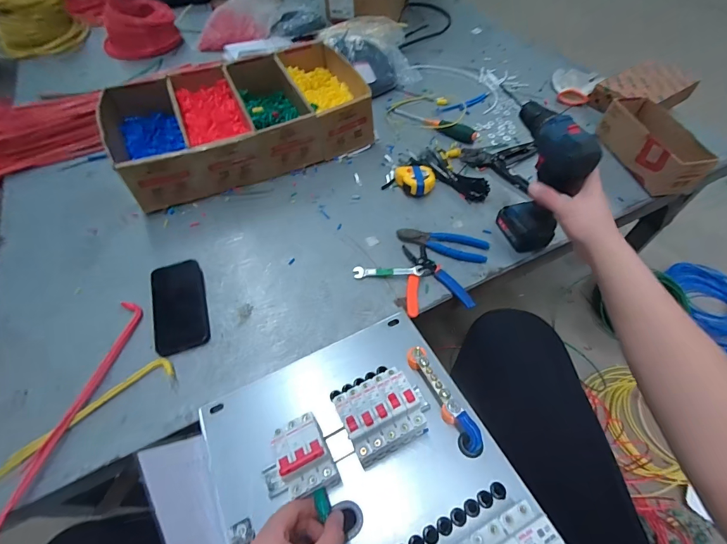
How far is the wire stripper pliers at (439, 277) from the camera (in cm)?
60.8
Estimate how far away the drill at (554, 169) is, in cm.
59.8
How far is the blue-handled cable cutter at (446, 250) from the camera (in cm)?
65.3
